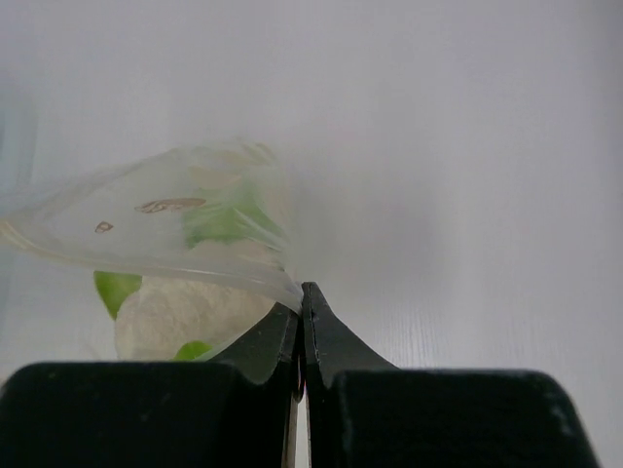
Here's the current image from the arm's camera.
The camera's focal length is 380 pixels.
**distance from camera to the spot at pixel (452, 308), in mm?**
372 millimeters

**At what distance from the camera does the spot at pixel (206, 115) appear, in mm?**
425 millimeters

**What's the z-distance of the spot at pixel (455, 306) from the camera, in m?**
0.373 meters

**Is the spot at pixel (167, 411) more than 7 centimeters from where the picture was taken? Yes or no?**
No

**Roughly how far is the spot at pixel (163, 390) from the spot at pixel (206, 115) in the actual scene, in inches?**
17.0 inches

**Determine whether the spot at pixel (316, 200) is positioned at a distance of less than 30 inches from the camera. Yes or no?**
Yes

